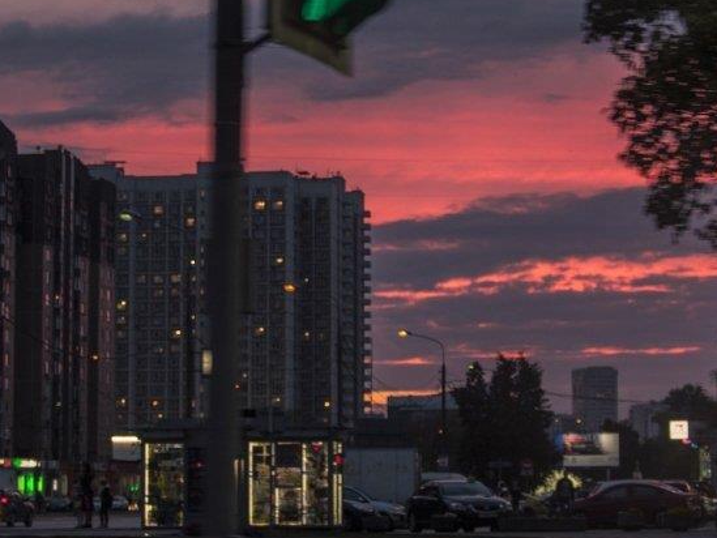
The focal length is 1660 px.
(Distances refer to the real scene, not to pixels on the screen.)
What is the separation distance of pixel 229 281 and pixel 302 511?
33977 millimetres

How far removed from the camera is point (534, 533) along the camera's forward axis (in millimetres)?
44410

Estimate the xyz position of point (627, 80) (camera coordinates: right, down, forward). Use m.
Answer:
(3.31, -2.32, 20.40)

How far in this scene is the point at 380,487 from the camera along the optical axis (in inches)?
2337

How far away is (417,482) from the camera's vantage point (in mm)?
59174

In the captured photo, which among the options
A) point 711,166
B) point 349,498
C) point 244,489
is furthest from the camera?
point 349,498

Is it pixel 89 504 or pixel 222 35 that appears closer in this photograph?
pixel 222 35

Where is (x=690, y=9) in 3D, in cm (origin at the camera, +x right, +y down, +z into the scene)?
(392, -306, 1958)

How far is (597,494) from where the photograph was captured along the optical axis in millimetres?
48561

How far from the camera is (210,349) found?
7.61 metres

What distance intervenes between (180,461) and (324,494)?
11.9 feet

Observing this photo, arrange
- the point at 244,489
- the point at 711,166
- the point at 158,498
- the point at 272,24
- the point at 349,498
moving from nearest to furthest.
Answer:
the point at 272,24 → the point at 711,166 → the point at 244,489 → the point at 158,498 → the point at 349,498

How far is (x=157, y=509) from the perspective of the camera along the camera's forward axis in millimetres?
39960

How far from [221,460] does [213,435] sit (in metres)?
0.14

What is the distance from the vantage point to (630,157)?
19.9 meters

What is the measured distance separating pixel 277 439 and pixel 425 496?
1117cm

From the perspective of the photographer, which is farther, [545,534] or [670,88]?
[545,534]

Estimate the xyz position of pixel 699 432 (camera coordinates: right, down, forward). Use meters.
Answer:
(2.70, 1.30, 13.19)

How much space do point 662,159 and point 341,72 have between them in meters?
12.6

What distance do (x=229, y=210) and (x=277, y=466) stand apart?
1309 inches

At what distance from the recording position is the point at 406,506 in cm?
5068

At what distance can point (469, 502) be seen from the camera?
49.8 metres

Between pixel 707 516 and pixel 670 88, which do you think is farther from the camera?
pixel 707 516
